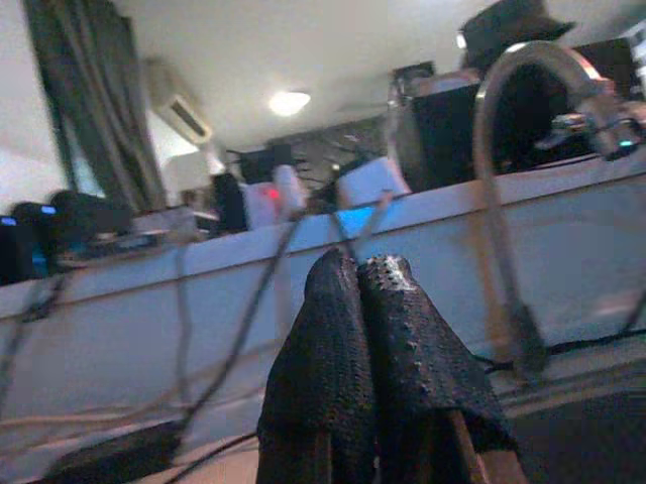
<question>i need the depth for the spot at [629, 400]</question>
<answer>40.2 cm from the camera.</answer>
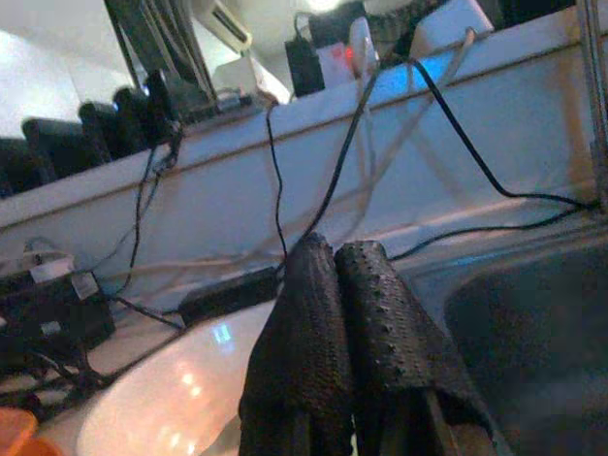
<question>i need the depth for the spot at [127, 203]</question>
<answer>56.1 cm from the camera.</answer>
